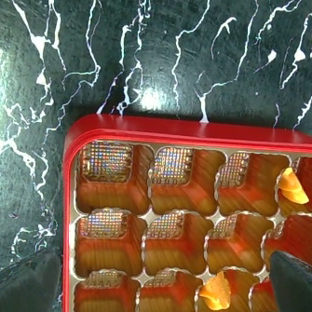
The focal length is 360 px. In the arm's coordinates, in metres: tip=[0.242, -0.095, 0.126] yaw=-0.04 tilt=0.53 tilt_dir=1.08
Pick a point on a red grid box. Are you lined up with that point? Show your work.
Red grid box: pixel (206, 128)
Going straight down, the gripper lands at: (127, 176)
Offset right in the picture: about 0.051 m
Offset up in the picture: about 0.034 m
Picture right, in the arm's axes = (cos(yaw), sin(yaw)) = (cos(-0.04), sin(-0.04)) = (0.999, -0.040)
Picture up, in the arm's axes = (-sin(yaw), cos(yaw)) = (0.040, 0.999)
Move = offset right * picture right + offset up * picture up = 0.051 * (0.999, -0.040) + 0.034 * (0.040, 0.999) = (0.052, 0.032) m
Target = tip + move = (0.242, -0.095) + (0.052, 0.032) = (0.294, -0.063) m
Length of the move = sqrt(0.052^2 + 0.032^2) = 0.061 m
Lined up (within 0.02 m)? 0.061 >= 0.02, so no
